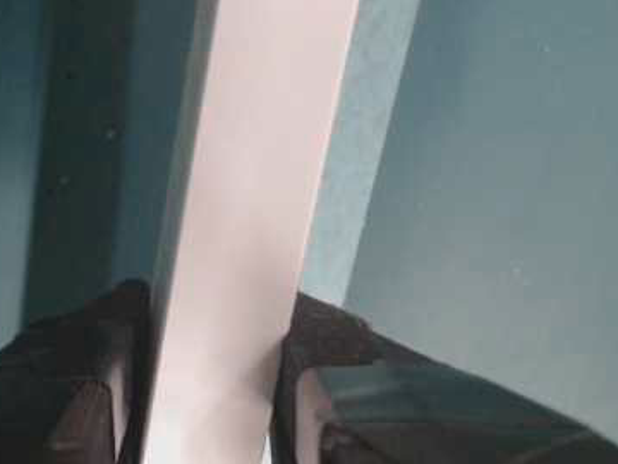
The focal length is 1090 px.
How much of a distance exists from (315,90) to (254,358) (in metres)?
0.032

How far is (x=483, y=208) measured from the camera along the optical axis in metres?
0.180

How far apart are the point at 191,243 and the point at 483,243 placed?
0.072 meters

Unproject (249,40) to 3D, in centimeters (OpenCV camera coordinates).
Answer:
(-0.6, -2.1, 11.8)

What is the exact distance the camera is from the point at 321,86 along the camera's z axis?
121mm

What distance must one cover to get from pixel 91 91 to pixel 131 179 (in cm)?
1.5

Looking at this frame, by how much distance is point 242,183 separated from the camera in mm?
123

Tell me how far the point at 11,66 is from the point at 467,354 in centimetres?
8.9

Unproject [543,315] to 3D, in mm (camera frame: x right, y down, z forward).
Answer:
(39, 14, 188)

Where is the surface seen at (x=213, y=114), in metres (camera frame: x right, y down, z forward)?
(-0.010, -0.013, 0.120)

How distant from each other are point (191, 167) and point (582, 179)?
8.2 cm

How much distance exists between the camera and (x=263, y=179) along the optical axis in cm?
12.3

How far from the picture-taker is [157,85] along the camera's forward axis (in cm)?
16.5

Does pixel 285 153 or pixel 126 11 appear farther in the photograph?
pixel 126 11

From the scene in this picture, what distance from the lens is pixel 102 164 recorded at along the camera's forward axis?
16.9 cm

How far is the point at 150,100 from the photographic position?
16.6 centimetres

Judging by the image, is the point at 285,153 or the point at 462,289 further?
the point at 462,289

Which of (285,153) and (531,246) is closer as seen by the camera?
(285,153)

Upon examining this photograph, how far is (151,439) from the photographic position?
130 millimetres

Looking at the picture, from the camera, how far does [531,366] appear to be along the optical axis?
19.1 cm
